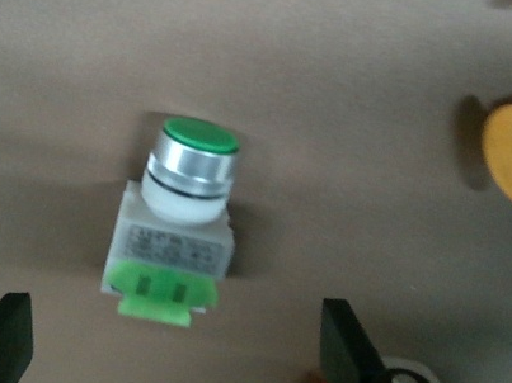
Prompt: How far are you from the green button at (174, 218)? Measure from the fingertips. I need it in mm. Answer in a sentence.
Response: Measured at the fingertips, my distance to the green button at (174, 218) is 39 millimetres.

